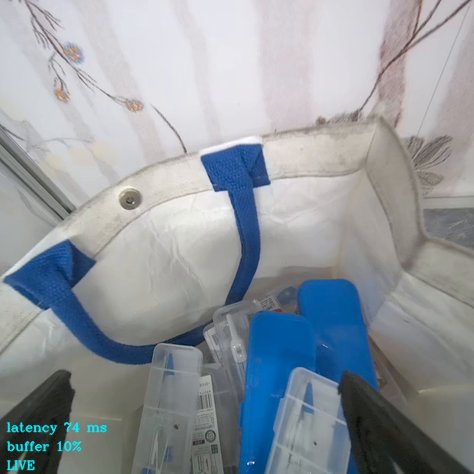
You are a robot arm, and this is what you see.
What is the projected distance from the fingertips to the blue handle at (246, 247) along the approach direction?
13.0 cm
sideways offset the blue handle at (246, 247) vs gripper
Right: 3.5 cm
